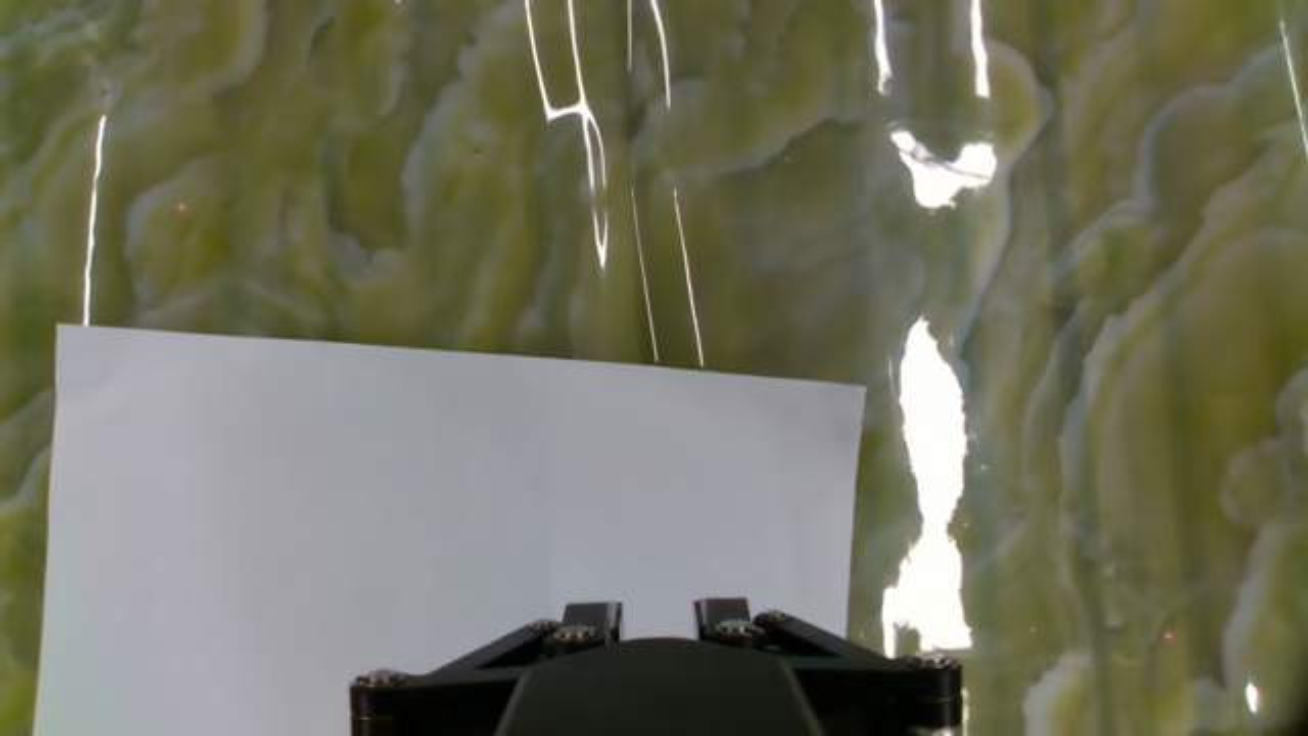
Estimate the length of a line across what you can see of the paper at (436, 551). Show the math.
True size: about 30.2 cm
Edges: (49, 530), (847, 575)
Apparent size = sqrt((847 - 49)^2 + (575 - 530)^2) = 799 px
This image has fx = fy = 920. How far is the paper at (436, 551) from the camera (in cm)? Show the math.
Distance = focal length * true size / apparent size = 920 * 30.2 / 799 = 34.8 cm
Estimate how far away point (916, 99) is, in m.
0.355
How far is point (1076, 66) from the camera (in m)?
0.358
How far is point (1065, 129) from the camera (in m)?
0.357
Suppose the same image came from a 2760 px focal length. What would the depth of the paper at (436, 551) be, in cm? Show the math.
Distance = focal length * true size / apparent size = 2760 * 30.2 / 799 = 104.3 cm
